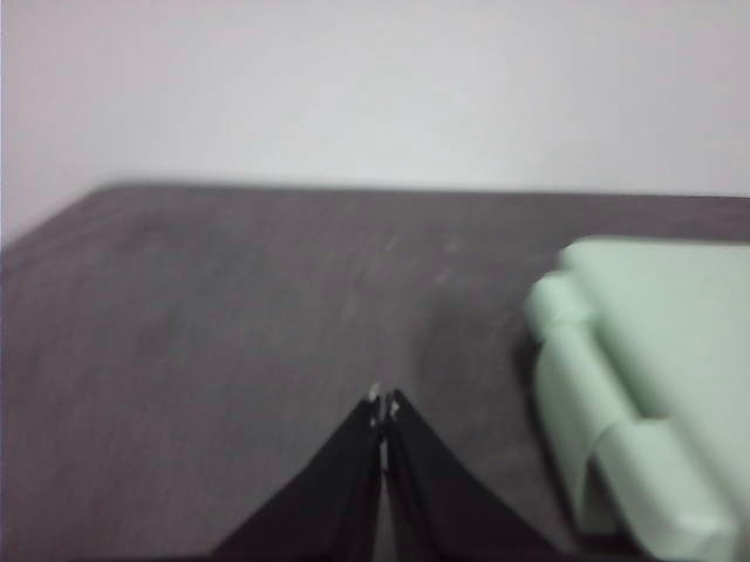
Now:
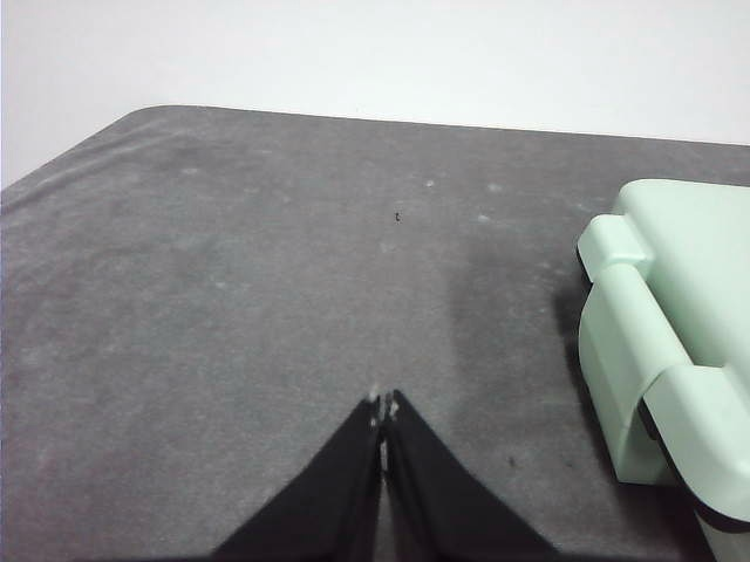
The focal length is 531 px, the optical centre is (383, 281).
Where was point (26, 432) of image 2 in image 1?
out of view
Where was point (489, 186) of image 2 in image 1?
[446, 247]
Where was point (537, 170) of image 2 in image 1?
[491, 228]
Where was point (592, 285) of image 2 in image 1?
[542, 342]
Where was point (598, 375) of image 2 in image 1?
[554, 430]
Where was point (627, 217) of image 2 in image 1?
[571, 276]
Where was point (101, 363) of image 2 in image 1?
[62, 449]
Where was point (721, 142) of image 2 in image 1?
[660, 194]
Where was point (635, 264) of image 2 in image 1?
[581, 321]
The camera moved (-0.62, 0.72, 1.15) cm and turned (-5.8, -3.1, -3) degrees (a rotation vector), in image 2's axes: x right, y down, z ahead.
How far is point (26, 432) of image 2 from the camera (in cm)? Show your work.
Match in image 1: out of view, so can't triangulate
Depth ~ 25.4 cm
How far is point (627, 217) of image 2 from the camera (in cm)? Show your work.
Match in image 1: (571, 276)
Lens distortion: small
With the camera's turn undone = (571, 276) rotated by (5.8, 3.1, 3) degrees = (607, 232)
Disparity in x = 607 - 627 = -20 px
Pixels from centre = 607 - 383 = 224 px
Depth = (focal length * move right - pixels from centre * move ahead) / disparity = (531 * (-0.62) - 224 * 1.15) / (-20) = (-329.22 - 257.6) / (-20) = -586.82 / (-20) = 29.3 cm
